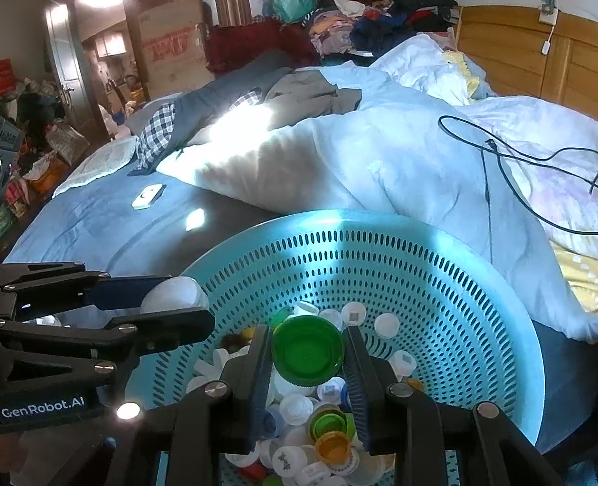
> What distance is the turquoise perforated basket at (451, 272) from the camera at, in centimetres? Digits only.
28.3
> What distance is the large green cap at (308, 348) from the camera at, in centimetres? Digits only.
11.2
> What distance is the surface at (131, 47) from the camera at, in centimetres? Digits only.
135.4
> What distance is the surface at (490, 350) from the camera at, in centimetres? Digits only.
22.2
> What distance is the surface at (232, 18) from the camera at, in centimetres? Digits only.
161.6
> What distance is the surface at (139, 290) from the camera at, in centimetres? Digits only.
15.6
